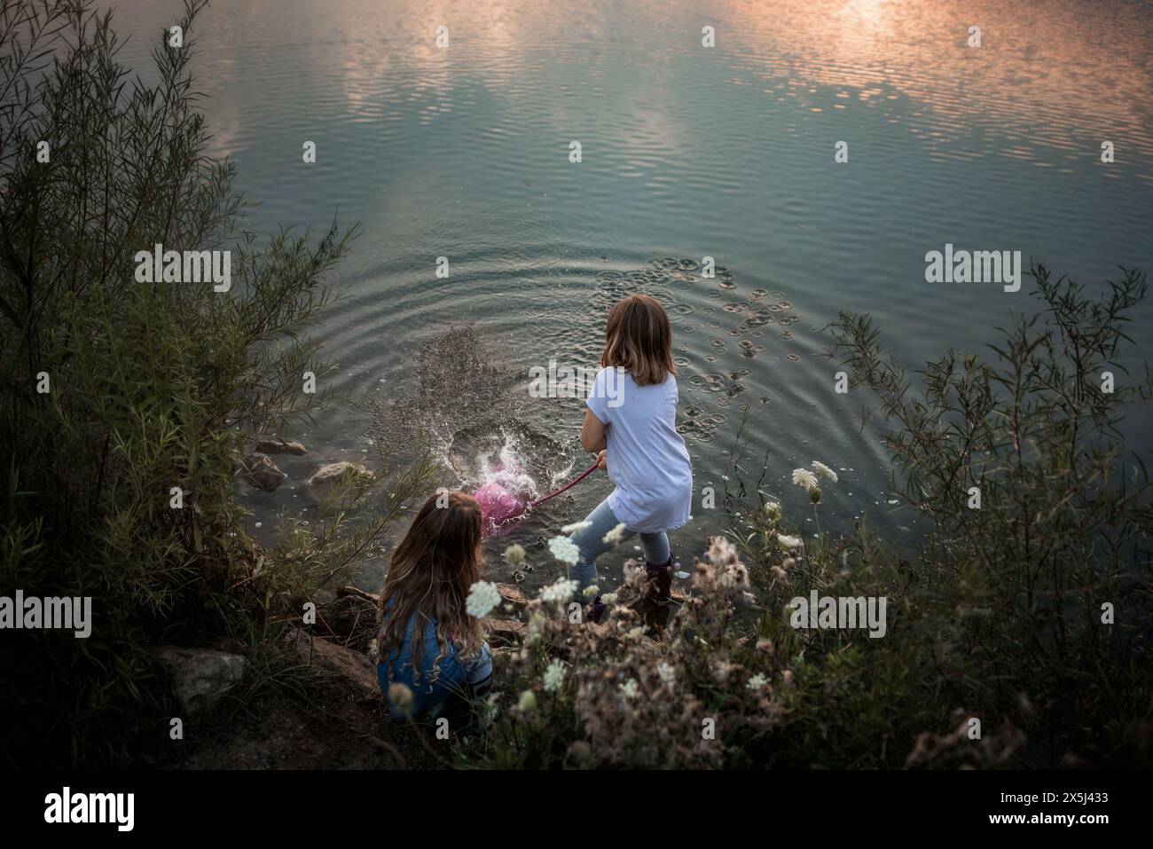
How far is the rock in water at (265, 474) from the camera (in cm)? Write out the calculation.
Endpoints: (247, 457), (277, 489)
True size ≈ 33.6 cm
Size in the image = √((277 - 247)² + (489 - 457)²) = 44 px
Focal length ≈ 890 px
Distance from the camera = focal length · true size / size in the image = 890 · 33.6 / 44 = 679.6 cm
